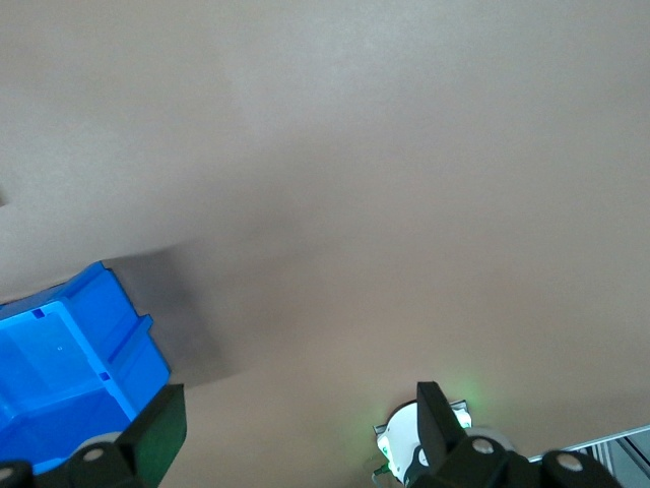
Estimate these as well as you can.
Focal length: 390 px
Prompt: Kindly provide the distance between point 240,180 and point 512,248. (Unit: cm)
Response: I get 45 centimeters.

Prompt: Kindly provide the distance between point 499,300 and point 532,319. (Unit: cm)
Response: I get 8 centimeters.

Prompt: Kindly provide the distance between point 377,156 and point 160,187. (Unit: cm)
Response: I get 33 centimeters.

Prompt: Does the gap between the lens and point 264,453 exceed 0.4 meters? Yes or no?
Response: Yes

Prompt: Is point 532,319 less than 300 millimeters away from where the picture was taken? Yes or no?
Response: No

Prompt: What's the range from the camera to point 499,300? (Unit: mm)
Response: Its depth is about 682 millimeters.

